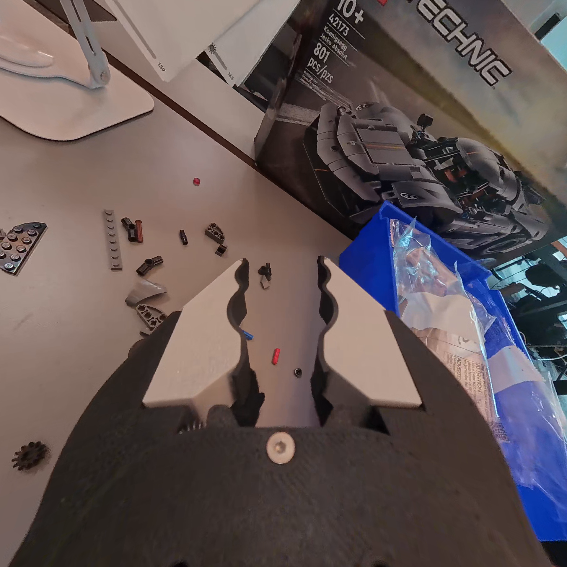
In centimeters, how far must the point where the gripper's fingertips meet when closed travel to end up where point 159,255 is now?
14.7

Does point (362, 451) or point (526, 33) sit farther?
point (526, 33)

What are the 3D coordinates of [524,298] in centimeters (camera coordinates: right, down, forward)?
(264.2, 16.4, 261.0)

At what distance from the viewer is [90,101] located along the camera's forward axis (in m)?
0.28

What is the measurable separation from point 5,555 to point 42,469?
1.35 inches

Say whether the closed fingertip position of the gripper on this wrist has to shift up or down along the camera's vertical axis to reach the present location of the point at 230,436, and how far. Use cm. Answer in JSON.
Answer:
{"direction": "down", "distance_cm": 4.8}

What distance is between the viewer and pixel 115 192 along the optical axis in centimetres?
24.2

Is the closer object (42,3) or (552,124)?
(552,124)

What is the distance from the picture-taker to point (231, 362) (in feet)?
0.23

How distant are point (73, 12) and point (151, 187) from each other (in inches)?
6.07

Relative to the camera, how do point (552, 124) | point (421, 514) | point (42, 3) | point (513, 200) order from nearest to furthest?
point (421, 514) → point (552, 124) → point (513, 200) → point (42, 3)

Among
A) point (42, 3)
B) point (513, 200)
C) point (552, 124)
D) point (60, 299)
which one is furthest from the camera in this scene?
point (42, 3)

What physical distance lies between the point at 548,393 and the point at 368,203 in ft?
0.96

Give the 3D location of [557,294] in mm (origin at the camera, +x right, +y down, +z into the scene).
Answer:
(2623, 109, 2273)

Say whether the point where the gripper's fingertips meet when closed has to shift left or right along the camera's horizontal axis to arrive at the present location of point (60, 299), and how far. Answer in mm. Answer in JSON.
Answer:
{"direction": "left", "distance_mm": 169}

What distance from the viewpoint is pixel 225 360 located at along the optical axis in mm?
73

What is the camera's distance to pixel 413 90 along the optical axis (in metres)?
0.25

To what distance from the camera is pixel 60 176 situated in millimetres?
222

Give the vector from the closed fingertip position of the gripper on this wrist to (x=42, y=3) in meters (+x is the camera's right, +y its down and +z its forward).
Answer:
(-0.321, -0.357, 0.163)

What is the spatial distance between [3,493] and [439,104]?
45.4 centimetres

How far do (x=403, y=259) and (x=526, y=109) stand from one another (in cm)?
19.0

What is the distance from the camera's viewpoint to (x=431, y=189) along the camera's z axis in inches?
12.20

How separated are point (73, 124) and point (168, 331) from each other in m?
0.31

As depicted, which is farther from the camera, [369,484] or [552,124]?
[552,124]

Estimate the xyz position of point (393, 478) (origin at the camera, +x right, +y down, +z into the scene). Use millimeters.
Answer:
(21, 37, 45)

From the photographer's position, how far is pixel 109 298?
19.5 cm

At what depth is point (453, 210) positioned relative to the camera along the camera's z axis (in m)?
0.32
